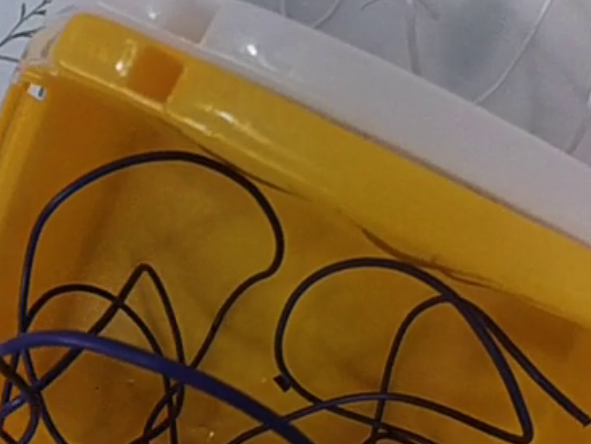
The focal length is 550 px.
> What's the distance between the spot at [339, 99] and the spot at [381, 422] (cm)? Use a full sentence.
The segment joining the spot at [339, 99] and the spot at [381, 422] has a length of 10.5 cm.
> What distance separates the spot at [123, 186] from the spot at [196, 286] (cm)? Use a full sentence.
Measured in 3D, the distance from the spot at [123, 186] to the spot at [196, 286] is 3.5 cm.
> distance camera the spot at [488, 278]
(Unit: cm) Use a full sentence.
In this image, the depth of the spot at [488, 278] is roughly 7.3 cm.
